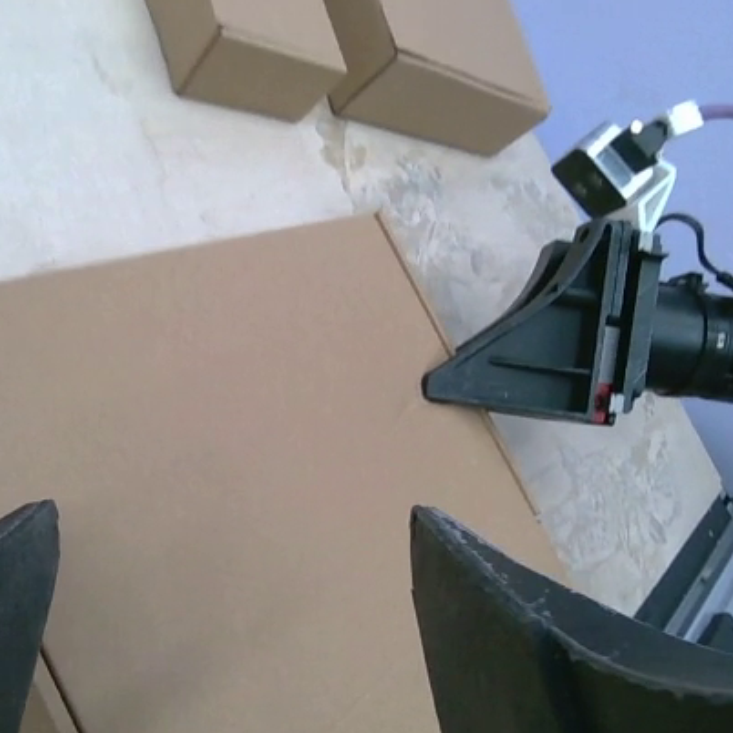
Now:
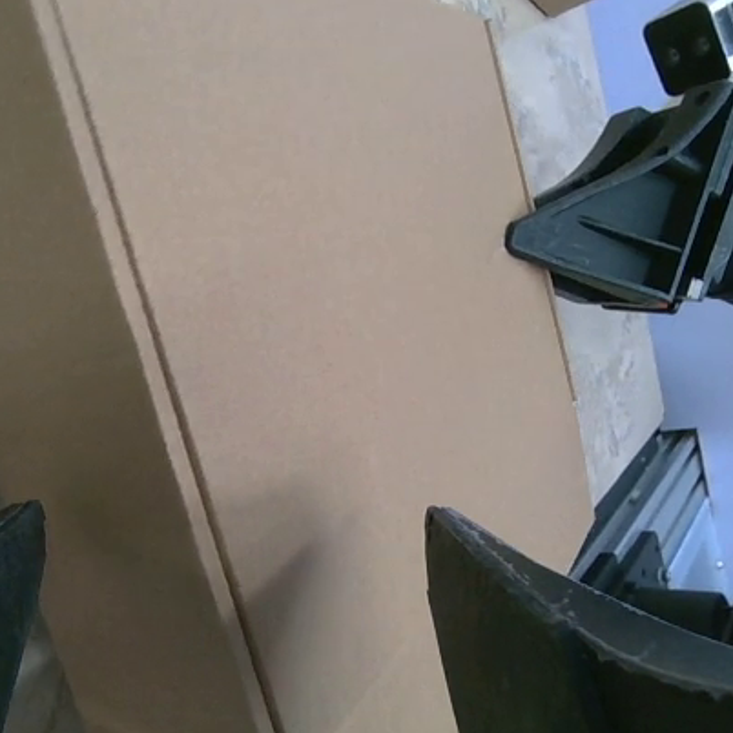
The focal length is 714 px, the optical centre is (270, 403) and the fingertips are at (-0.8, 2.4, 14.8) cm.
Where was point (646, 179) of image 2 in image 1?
[547, 314]
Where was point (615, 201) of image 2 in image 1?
[522, 338]
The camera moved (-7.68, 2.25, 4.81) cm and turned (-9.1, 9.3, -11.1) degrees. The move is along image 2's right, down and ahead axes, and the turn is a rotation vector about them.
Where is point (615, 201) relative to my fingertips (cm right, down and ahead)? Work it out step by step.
Match in image 1: (522, 338)
Lens distortion: small
With the camera's turn undone = (522, 338) rotated by (9.1, -9.3, 11.1) degrees = (420, 265)
Disparity in x = 420 − 615 = -195 px
Pixels from centre = 420 − 270 = 150 px
Depth = (focal length × move right − pixels from centre × move ahead) / disparity = (714 × (-7.68) − 150 × 4.81) / (-195) = (-5483.52 − 721.5) / (-195) = -6205.02 / (-195) = 31.8 cm
Right of the camera ≈ 15.5 cm
Down from the camera ≈ -9.1 cm
From the fingertips = (right, down, depth) − fingertips = (15.5, -9.1, 31.8) − (-0.8, 2.4, 14.8) = (16.3, -11.5, 17.0) cm
If I closed now, would that point be between the fingertips? no
